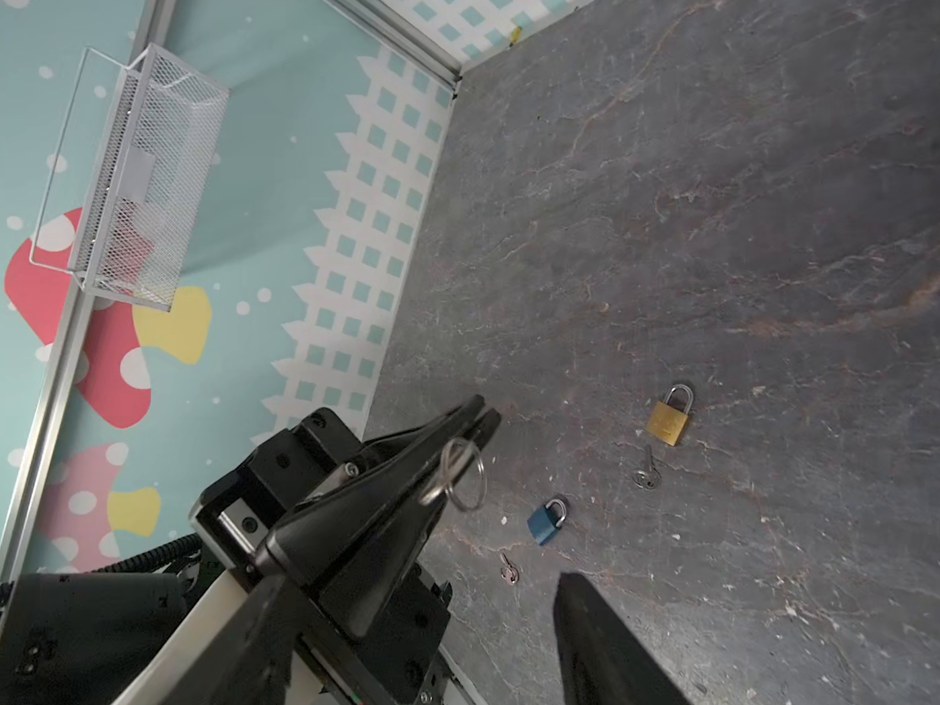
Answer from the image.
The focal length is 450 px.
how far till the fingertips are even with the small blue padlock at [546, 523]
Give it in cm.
23.9 cm
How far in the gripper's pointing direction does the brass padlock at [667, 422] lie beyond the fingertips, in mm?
221 mm
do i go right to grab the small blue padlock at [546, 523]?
yes
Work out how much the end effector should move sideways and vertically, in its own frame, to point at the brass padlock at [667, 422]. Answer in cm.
18.8 cm to the right, then 11.3 cm down
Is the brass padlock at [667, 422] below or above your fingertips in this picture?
above
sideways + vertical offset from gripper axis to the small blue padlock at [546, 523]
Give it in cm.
11.4 cm to the right, then 22.9 cm down
